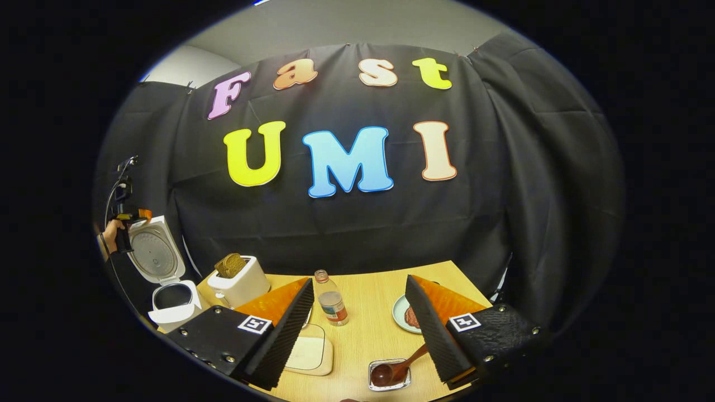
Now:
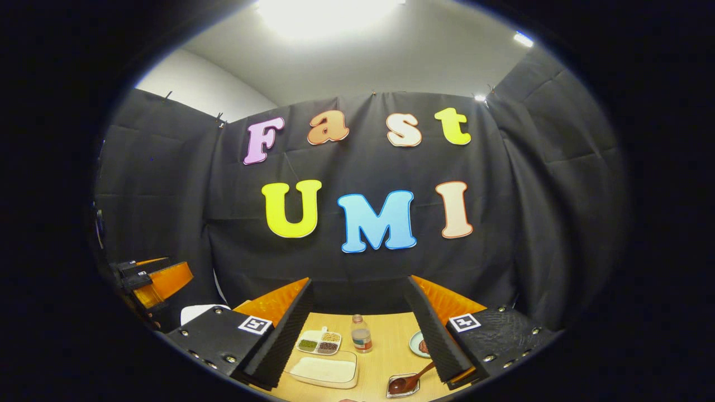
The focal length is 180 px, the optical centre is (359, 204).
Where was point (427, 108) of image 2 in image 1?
[404, 56]
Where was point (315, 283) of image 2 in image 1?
[282, 239]
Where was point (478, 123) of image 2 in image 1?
[460, 73]
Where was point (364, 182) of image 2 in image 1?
[333, 121]
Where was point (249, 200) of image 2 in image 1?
[212, 153]
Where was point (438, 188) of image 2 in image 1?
[416, 127]
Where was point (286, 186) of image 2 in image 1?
[248, 132]
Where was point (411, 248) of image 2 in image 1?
[388, 191]
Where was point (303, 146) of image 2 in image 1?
[268, 92]
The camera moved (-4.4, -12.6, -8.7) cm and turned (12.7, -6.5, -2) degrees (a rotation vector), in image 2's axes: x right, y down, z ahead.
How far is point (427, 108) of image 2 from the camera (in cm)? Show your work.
Match in image 1: (404, 56)
Lens distortion: too large to triangulate
Estimated depth ≈ 91.8 cm
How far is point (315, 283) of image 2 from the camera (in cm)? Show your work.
Match in image 1: (282, 239)
Lens distortion: too large to triangulate
Estimated depth ≈ 79.7 cm
